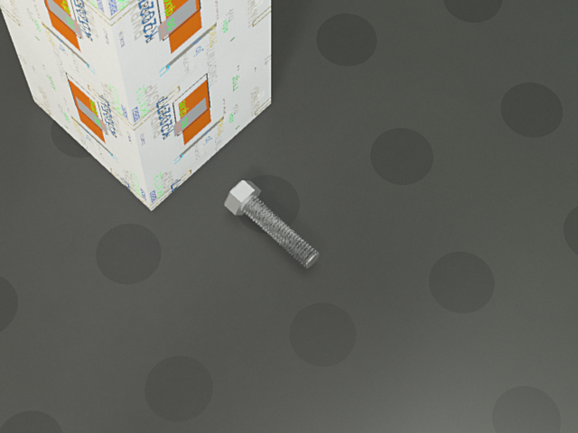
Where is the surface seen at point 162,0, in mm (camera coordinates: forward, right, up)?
(394, -38, 65)

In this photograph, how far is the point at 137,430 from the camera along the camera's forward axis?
474 mm

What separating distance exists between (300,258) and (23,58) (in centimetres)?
12.8

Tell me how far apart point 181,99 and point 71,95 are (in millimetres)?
45

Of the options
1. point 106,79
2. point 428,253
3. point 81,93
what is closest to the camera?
point 106,79

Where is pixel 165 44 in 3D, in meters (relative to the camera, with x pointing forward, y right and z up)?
(0.416, -0.039, 0.055)

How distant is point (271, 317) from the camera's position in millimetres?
491

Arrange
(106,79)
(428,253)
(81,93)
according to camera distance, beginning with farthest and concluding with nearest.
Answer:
1. (428,253)
2. (81,93)
3. (106,79)

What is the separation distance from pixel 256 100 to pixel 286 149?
2.3 cm

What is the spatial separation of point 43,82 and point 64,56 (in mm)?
51

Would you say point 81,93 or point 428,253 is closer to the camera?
point 81,93

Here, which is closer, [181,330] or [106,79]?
[106,79]

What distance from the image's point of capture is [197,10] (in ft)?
1.367

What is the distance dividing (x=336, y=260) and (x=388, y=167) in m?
0.045

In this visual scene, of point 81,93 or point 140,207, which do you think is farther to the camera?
point 140,207

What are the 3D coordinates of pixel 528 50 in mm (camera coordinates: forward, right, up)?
(538, 99, 69)

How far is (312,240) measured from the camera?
1.652 feet

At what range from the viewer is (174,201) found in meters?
0.509

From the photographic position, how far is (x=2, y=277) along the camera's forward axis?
1.628 ft

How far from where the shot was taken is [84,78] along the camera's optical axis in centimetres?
44.3

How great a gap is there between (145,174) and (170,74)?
5.5 centimetres

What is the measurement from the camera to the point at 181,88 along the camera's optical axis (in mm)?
450

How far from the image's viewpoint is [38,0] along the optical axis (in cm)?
41.8
